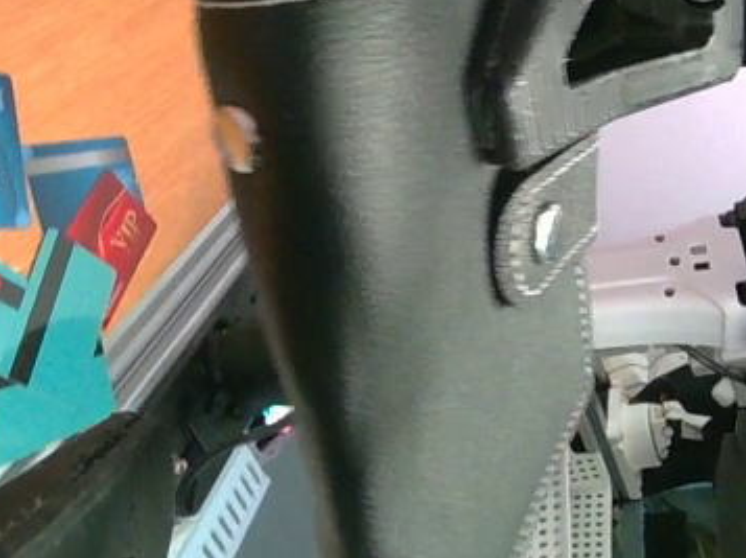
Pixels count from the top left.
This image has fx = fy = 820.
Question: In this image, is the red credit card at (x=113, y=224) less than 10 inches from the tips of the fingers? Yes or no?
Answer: no

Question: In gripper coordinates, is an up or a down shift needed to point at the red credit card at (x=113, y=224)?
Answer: down

